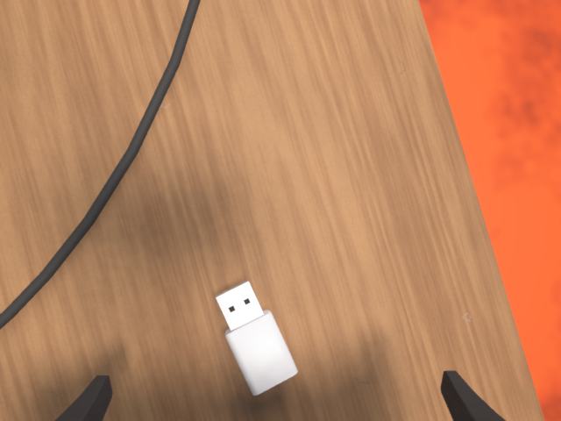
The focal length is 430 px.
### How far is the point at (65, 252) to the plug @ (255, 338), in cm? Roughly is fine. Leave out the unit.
7

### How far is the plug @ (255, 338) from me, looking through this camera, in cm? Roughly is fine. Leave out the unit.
13

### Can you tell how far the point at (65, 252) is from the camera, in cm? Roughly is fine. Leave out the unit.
13

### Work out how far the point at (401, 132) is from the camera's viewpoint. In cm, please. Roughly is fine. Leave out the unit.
15

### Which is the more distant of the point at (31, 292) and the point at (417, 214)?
point at (417, 214)

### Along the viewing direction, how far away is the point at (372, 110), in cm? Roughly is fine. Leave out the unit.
15

